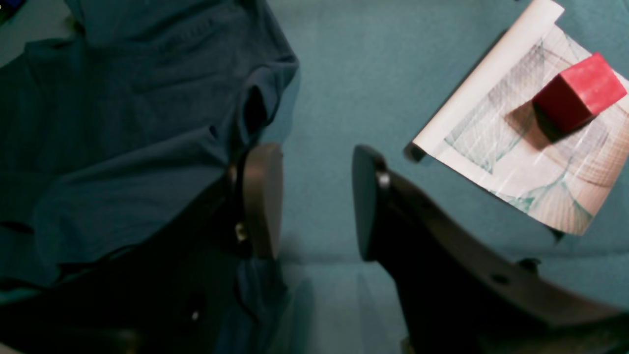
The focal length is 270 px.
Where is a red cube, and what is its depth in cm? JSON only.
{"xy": [580, 93], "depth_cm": 15.1}
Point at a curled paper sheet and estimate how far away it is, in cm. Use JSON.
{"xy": [516, 148], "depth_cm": 17.7}
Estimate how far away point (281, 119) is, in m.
0.21
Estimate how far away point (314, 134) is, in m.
0.21
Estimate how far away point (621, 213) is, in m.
0.16
